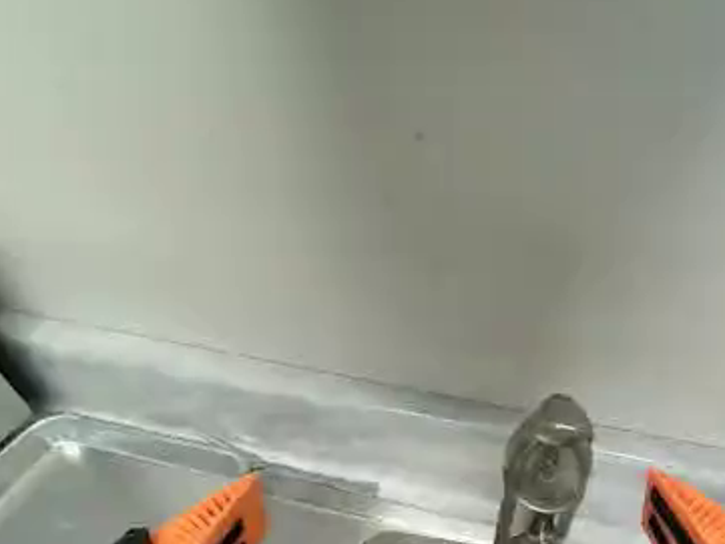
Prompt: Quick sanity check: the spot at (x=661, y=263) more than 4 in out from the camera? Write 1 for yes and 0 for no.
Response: 1

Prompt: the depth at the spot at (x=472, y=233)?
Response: Roughly 304 mm.

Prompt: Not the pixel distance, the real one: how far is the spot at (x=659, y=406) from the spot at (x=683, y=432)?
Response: That's roughly 35 mm.

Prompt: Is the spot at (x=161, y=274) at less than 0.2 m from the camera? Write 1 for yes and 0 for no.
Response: 0

